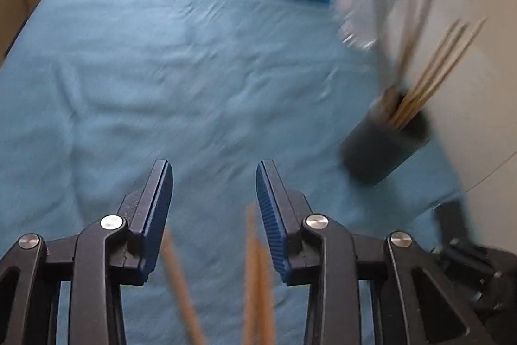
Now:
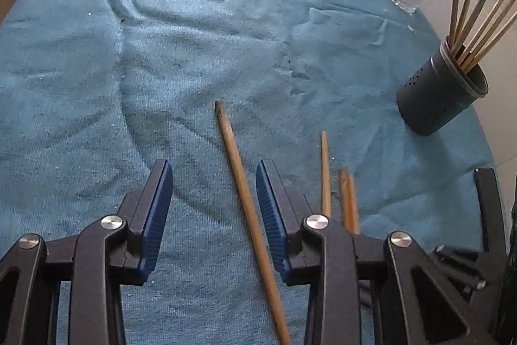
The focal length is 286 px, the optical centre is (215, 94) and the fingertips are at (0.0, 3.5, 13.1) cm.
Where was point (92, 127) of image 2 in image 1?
[53, 212]
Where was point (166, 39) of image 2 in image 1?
[108, 130]
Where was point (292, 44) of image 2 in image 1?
[226, 118]
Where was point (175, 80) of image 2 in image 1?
[116, 168]
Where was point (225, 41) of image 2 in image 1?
[160, 125]
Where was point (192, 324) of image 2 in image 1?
out of view
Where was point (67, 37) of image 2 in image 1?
[29, 133]
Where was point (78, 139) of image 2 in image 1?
[43, 222]
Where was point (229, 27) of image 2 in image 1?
[165, 110]
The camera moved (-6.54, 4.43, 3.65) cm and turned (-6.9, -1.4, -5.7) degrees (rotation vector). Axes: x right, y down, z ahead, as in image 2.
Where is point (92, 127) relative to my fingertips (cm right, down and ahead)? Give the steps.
In image 1: (53, 212)
Lens distortion: too large to triangulate
Estimated depth ≈ 20.1 cm
Right of the camera ≈ -9.3 cm
Down from the camera ≈ 2.5 cm
From the fingertips = (right, down, depth) − fingertips = (-9.3, 2.5, 20.1) − (0.0, 3.5, 13.1) = (-9.3, -1.0, 7.0) cm
Would the fingertips close on that exact spot? no
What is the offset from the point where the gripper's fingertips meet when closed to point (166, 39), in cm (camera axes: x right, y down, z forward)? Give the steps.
In image 1: (108, 130)
Lens distortion: too large to triangulate
Estimated depth ≈ 26.8 cm
Right of the camera ≈ -4.7 cm
Down from the camera ≈ -5.3 cm
From the fingertips = (right, down, depth) − fingertips = (-4.7, -5.3, 26.8) − (0.0, 3.5, 13.1) = (-4.7, -8.8, 13.7) cm
Would the fingertips close on that exact spot? no
